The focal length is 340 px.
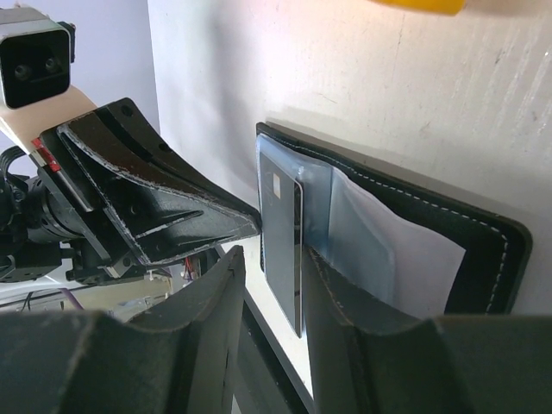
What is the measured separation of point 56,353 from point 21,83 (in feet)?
0.696

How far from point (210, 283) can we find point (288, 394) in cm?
18.5

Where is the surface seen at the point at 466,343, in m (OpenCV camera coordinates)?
(0.018, 0.013, 0.032)

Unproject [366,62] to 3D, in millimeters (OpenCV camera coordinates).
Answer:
(32, -54, 121)

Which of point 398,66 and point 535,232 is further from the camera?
point 398,66

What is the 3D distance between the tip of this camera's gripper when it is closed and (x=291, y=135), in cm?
6.2

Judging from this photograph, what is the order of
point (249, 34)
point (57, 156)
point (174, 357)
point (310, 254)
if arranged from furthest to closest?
point (249, 34) → point (57, 156) → point (310, 254) → point (174, 357)

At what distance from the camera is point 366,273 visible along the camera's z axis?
120 mm

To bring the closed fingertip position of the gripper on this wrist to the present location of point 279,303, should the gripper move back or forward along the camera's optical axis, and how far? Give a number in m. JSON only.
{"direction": "forward", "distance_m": 0.039}

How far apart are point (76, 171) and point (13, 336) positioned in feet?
0.609

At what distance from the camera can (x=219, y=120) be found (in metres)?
0.288

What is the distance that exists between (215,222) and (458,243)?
0.144m

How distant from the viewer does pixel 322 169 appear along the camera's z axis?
5.18 inches

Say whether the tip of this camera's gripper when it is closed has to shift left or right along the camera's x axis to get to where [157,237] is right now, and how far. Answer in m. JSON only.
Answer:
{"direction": "left", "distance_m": 0.076}

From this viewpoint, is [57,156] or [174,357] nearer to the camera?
[174,357]

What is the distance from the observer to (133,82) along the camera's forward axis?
26.06 inches

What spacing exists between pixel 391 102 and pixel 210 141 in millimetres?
239

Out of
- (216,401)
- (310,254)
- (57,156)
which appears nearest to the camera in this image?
(216,401)

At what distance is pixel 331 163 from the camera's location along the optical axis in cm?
13.5

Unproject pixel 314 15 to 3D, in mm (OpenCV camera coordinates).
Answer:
(16, -85, 144)

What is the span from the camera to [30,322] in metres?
0.033

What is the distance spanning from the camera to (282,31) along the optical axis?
17.1 centimetres

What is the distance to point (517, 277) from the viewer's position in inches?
3.19

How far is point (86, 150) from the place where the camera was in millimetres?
184

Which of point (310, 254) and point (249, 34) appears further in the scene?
point (249, 34)

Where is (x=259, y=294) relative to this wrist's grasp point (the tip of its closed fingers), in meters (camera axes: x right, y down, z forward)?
(-0.013, 0.048, 0.115)

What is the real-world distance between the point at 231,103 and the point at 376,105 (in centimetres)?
15.8
